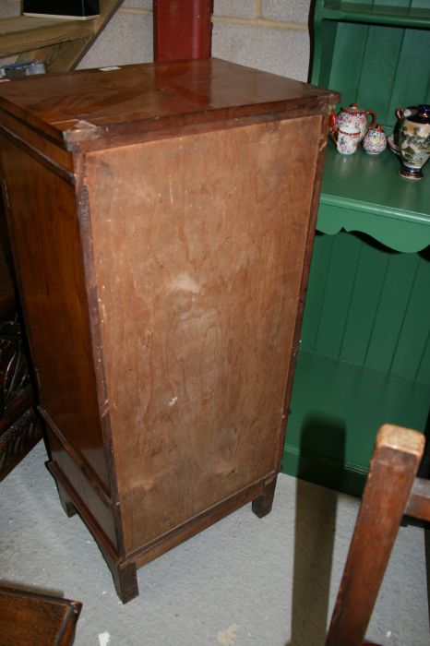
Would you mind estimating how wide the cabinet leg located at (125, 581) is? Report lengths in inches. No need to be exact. 2in
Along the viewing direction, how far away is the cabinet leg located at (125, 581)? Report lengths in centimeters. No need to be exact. 190cm
